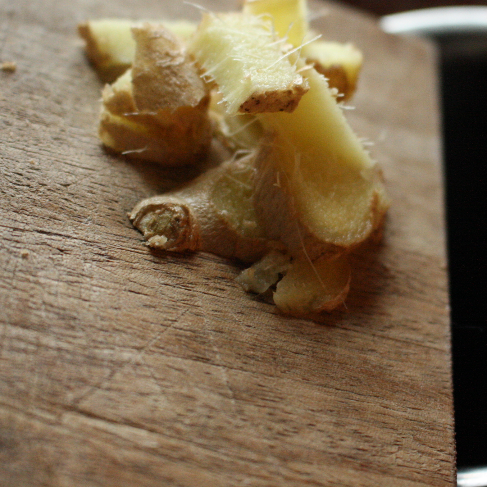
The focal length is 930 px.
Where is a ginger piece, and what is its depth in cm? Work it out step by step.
Pixel: (315, 178)
Opposite edges: (303, 72), (331, 255)
Apparent size = √((331 − 303)² + (255 − 72)²) = 185 px
Physical size ≈ 2.8 cm
Depth = focal length × physical size ÷ apparent size = 930 × 2.8 ÷ 185 = 14.1 cm
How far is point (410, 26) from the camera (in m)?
0.200
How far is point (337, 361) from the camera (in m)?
0.133
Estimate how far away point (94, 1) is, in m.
0.161
